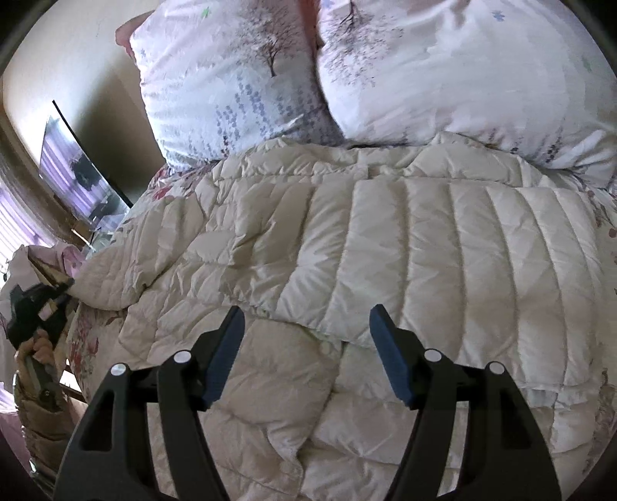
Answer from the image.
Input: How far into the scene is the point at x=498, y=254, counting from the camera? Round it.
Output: about 14 centimeters
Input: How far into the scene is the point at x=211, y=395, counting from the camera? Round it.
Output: about 6 centimeters
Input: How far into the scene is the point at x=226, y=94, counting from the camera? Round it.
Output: about 29 centimeters
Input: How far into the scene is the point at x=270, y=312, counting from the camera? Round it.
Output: about 18 centimeters
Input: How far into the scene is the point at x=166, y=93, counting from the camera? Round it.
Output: about 31 centimeters
